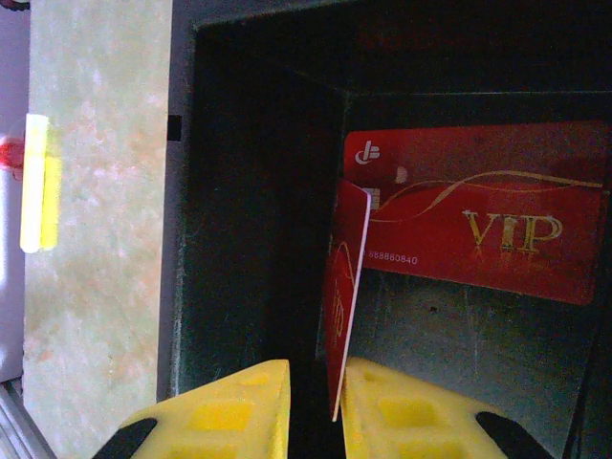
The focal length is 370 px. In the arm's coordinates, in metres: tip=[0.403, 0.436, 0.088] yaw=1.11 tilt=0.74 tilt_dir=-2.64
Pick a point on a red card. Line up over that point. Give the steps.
Red card: at (490, 206)
Going straight down, the gripper lands at: (413, 317)
Gap right in the image ≈ 0.027 m
Gap up in the image ≈ 0.042 m
Image right, in the arm's axes = (cos(yaw), sin(yaw)) = (cos(1.11), sin(1.11)) = (0.445, 0.896)
Image up, in the arm's axes = (-sin(yaw), cos(yaw)) = (-0.896, 0.445)
Move = gap right × image right + gap up × image up = 0.027 × (0.445, 0.896) + 0.042 × (-0.896, 0.445) = (-0.026, 0.043) m
New position = tip + move = (0.403, 0.436) + (-0.026, 0.043) = (0.377, 0.479) m
Length of the move = √((-0.026)² + 0.043²) = 0.050 m
Lined up already (within 0.02 m)? 0.050 ≥ 0.02, so no
